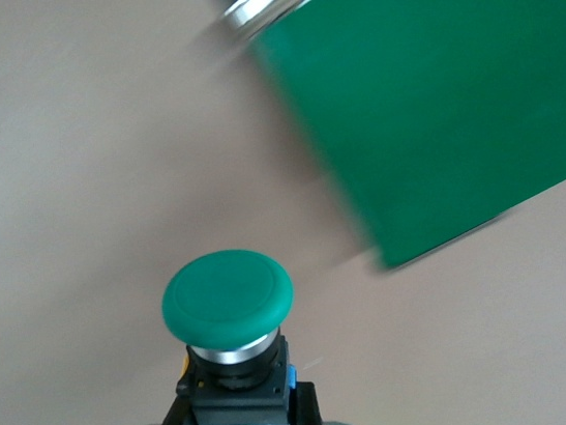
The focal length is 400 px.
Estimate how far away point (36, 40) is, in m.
0.24
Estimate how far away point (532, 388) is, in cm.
39.9
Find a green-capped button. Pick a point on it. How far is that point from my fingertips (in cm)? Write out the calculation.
Where the fingertips would meet: at (248, 405), depth ≈ 16.4 cm
Green-capped button: at (230, 298), depth ≈ 11.1 cm
Ahead = object depth - fingertip depth = 11.1 - 16.4 = -5.3 cm
Right of the fingertips ≈ -0.2 cm
Down from the fingertips ≈ -5.0 cm
Total distance = √(ahead² + right² + down²) = √((-5.3)² + (-0.2)² + (-5.0)²) = 7.3 cm
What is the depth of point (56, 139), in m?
0.26
